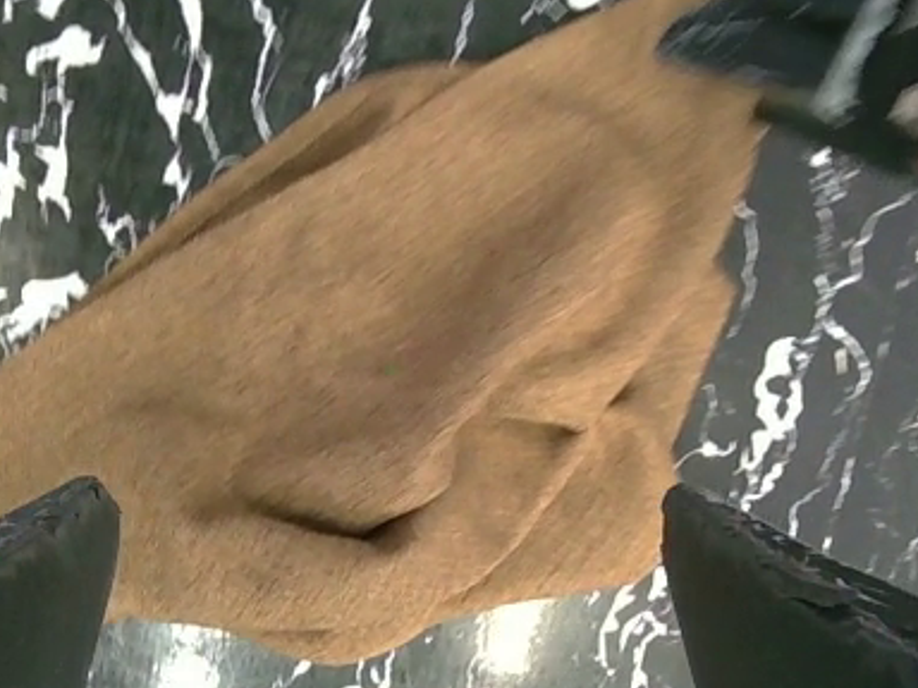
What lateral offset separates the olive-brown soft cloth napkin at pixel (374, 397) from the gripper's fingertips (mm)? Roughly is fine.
left 10 millimetres
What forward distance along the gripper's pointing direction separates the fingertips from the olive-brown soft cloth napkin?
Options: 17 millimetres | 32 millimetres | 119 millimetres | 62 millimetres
119 millimetres
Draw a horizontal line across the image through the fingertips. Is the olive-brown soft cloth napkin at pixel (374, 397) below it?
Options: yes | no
no
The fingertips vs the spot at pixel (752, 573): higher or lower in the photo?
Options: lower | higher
higher
